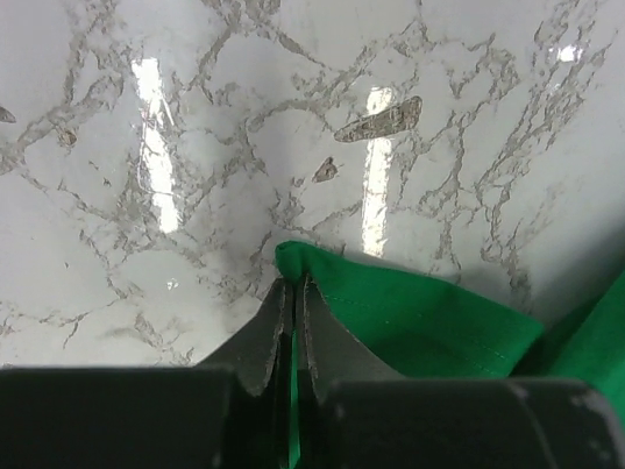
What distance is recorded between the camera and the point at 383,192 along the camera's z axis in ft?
0.465

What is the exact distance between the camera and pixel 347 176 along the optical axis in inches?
5.44

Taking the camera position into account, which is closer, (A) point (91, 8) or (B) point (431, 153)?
(A) point (91, 8)

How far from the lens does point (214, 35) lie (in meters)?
0.118

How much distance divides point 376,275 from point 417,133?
0.155 feet

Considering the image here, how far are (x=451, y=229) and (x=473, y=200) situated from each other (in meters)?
0.012

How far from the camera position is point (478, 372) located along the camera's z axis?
155 mm

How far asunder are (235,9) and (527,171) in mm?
100

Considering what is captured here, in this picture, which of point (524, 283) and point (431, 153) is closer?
point (431, 153)

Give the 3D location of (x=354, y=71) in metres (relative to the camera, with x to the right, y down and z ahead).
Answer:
(0.012, -0.045, 0.126)

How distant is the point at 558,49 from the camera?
13.0 cm

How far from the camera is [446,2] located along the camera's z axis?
0.121 meters

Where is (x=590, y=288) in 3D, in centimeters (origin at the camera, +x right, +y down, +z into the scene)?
(10.1, 1.9, 16.7)

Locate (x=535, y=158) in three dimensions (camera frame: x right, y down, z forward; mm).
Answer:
(70, -24, 143)

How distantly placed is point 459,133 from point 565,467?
0.389ft

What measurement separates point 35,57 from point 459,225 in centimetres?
13.1

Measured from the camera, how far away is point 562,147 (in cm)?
14.3

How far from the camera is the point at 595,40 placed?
0.130 meters

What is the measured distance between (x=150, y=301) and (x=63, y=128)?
59 millimetres

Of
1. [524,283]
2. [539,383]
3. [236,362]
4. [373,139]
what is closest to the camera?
[539,383]

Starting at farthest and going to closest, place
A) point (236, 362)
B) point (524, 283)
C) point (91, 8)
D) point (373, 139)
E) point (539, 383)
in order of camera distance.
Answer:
1. point (524, 283)
2. point (373, 139)
3. point (91, 8)
4. point (236, 362)
5. point (539, 383)

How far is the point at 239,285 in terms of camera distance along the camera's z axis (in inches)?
5.88

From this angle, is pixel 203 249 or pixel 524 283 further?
pixel 524 283
